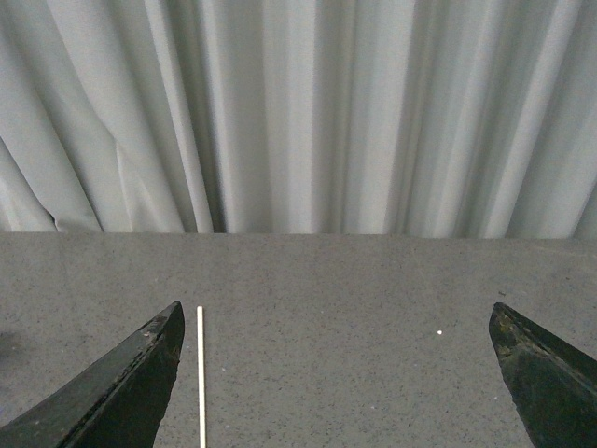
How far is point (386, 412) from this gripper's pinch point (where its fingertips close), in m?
0.336

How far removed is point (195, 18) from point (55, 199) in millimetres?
394

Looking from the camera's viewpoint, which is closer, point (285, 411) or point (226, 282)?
point (285, 411)

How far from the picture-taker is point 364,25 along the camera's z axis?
0.549 metres

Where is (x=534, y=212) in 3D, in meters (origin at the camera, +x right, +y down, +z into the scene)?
(0.437, -0.030, 0.685)

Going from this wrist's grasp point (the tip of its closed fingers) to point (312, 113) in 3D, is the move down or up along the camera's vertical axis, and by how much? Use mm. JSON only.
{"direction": "up", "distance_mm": 202}

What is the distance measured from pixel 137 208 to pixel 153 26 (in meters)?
0.308

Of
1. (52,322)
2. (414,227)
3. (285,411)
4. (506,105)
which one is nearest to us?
(285,411)

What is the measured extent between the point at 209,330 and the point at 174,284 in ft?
0.400

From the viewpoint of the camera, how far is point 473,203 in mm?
689

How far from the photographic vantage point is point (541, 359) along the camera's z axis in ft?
0.262

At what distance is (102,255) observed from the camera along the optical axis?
0.633 metres

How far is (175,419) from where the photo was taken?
0.377 meters

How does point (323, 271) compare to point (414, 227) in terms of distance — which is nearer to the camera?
point (323, 271)

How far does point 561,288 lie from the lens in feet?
1.786

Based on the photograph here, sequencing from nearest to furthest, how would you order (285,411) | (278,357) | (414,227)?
(285,411) < (278,357) < (414,227)

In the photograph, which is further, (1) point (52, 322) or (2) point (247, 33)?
(2) point (247, 33)

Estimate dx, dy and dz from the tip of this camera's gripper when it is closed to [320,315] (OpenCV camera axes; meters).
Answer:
(0.021, 0.095, 0.401)

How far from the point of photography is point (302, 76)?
558 millimetres

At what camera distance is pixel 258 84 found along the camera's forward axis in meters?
0.598

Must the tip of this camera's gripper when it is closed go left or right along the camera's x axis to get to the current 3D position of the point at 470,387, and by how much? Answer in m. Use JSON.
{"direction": "right", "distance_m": 0.180}

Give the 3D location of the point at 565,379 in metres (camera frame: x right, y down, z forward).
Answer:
(0.054, 0.030, 0.074)

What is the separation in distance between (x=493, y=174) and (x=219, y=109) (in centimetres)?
47.5

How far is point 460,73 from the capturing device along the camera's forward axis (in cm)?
54.7

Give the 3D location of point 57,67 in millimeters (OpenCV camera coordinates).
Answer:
(-365, -243, 556)

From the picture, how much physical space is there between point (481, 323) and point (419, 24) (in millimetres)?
419

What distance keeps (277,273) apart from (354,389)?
22.9 centimetres
